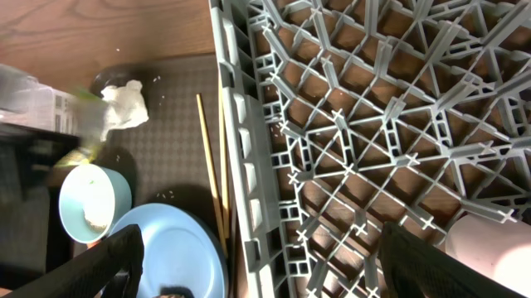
Prompt: What is the vector from the point where the gripper's fingertips close together to the light blue cup? Camera axes: x right, y down, z forward. Unit: cm.
Response: -27.9, 2.1, 34.5

